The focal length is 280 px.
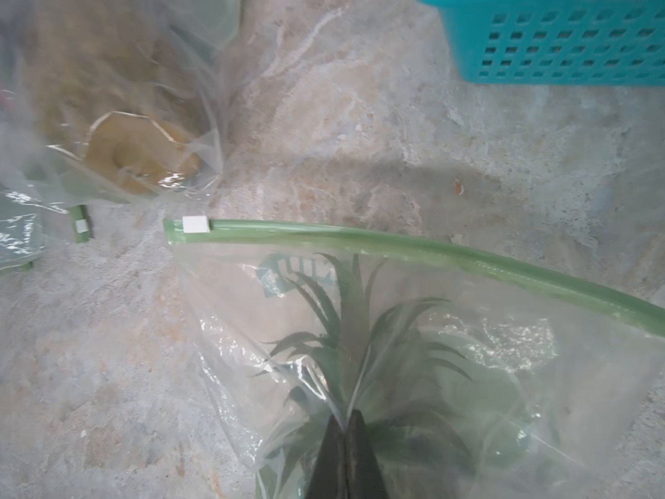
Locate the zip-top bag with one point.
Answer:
(496,301)

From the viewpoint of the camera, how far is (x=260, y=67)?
0.28 m

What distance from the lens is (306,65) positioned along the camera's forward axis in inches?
10.44

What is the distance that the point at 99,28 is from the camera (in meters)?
0.20

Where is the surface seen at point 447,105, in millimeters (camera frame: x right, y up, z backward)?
(89, 103, -218)

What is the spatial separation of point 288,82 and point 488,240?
219 mm

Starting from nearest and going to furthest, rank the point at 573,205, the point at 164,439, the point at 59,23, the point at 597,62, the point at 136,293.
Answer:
the point at 597,62 → the point at 573,205 → the point at 59,23 → the point at 164,439 → the point at 136,293

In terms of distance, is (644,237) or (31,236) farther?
(31,236)

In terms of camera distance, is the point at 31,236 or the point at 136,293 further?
the point at 31,236

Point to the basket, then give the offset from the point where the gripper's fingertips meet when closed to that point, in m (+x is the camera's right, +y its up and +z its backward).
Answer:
(605, 48), offset (0.137, 0.153, -0.053)

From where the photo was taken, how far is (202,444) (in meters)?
0.26

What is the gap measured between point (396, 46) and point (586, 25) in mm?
139

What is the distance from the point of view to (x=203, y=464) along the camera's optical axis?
10.05 inches

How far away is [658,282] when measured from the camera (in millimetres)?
162

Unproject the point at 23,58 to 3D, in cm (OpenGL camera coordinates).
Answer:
(-22.1, 12.8, -21.8)

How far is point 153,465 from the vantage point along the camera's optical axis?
10.81 inches

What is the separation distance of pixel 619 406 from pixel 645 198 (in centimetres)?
12.2

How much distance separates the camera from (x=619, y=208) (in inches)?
6.82

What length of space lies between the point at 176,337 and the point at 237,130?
0.658 ft

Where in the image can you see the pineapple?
(347, 327)
